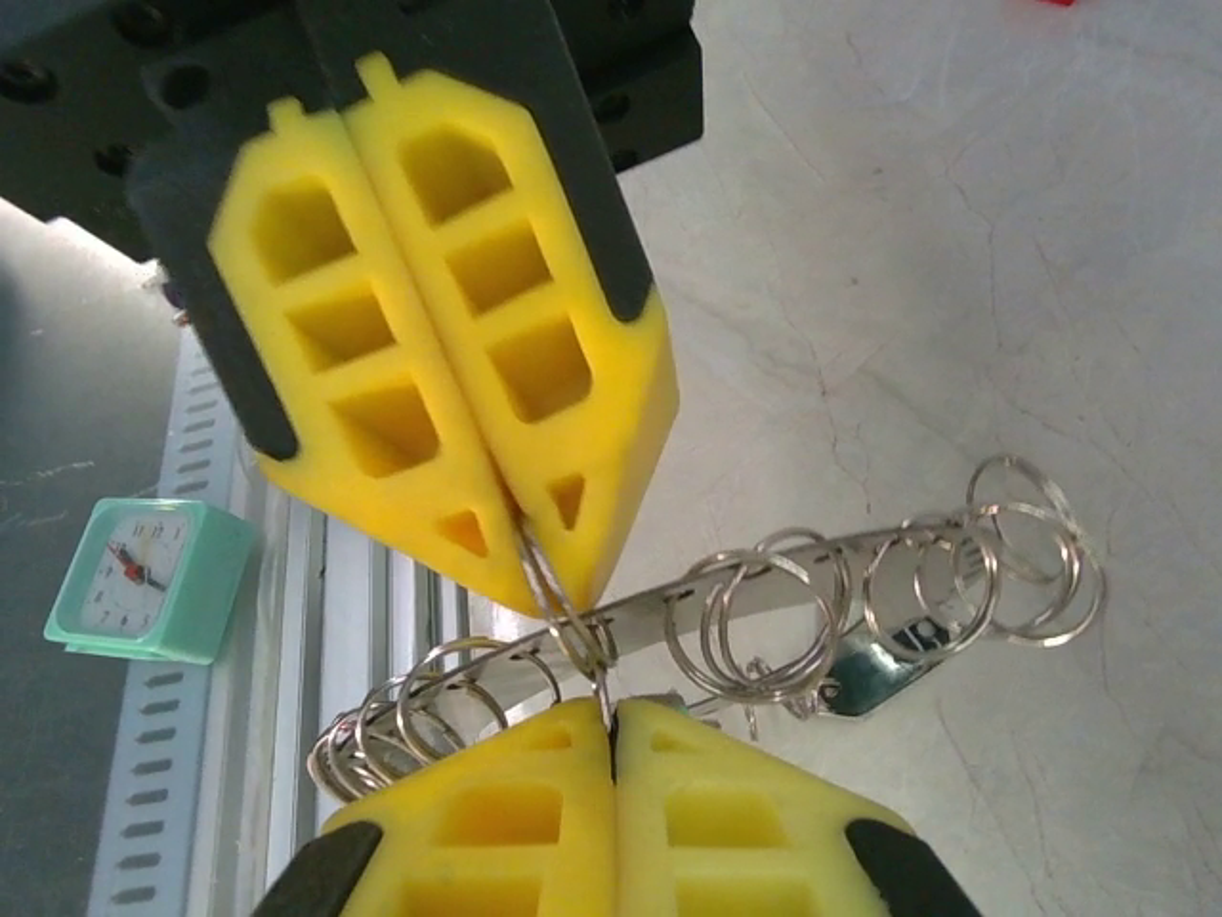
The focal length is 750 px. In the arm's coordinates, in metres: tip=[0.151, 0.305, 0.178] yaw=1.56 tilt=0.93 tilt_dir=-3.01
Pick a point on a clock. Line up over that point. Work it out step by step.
Clock: pixel (146, 572)
Spot straight below the gripper: (710, 799)
Gap right in the image ≈ -0.214 m
Gap up in the image ≈ 0.083 m
Image right, in the arm's axes = (cos(yaw), sin(yaw)) = (cos(1.56), sin(1.56)) = (0.011, 1.000)
Image up, in the arm's axes = (-sin(yaw), cos(yaw)) = (-1.000, 0.011)
Move = gap right × image right + gap up × image up = -0.214 × (0.011, 1.000) + 0.083 × (-1.000, 0.011) = (-0.085, -0.213) m
Target = tip + move = (0.151, 0.305) + (-0.085, -0.213) = (0.066, 0.092) m
Length of the move = √((-0.085)² + (-0.213)²) = 0.229 m
Lined up to begin with (within 0.02 m)? 0.229 ≥ 0.02, so no
